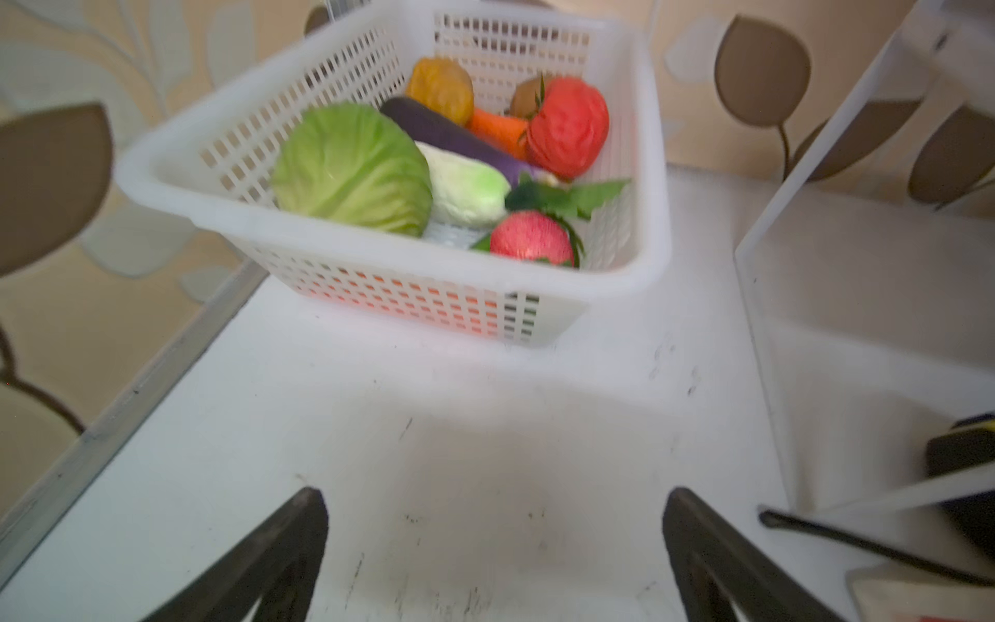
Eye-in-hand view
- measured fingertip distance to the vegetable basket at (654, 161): 18 cm
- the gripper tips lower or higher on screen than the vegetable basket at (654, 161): lower
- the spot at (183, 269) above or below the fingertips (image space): above
